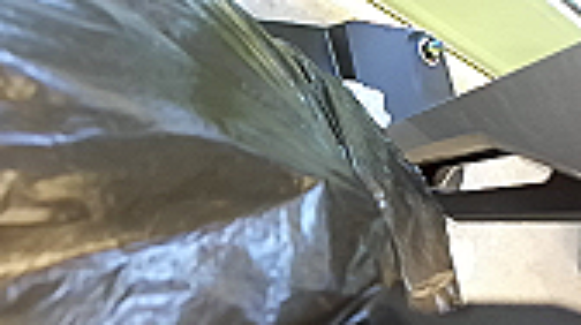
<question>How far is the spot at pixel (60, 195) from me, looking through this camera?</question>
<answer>Around 9.2 centimeters.</answer>
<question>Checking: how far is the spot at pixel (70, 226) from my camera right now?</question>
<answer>That's 8.9 centimeters.</answer>
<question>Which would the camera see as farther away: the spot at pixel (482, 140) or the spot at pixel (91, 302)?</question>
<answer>The spot at pixel (482, 140) lies farther out.</answer>
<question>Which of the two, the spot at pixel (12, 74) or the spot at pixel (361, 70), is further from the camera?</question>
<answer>My answer is the spot at pixel (361, 70).</answer>
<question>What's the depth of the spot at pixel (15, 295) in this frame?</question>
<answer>Approximately 7.8 centimeters.</answer>
